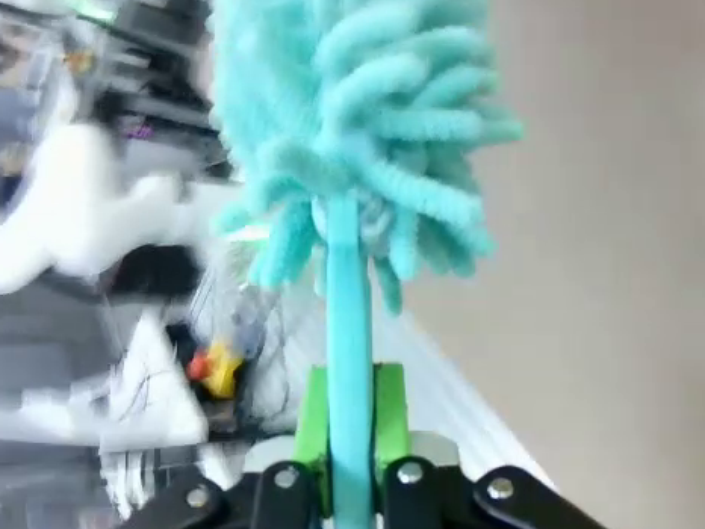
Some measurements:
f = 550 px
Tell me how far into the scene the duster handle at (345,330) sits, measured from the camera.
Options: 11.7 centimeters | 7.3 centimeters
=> 11.7 centimeters
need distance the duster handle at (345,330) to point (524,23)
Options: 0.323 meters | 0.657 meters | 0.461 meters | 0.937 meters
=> 0.461 meters
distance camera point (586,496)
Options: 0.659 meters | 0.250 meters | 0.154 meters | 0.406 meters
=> 0.406 meters
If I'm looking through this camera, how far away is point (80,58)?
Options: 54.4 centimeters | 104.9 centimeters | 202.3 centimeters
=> 202.3 centimeters
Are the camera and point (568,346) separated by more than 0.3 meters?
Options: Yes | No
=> Yes
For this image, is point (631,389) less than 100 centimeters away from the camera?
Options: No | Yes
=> Yes
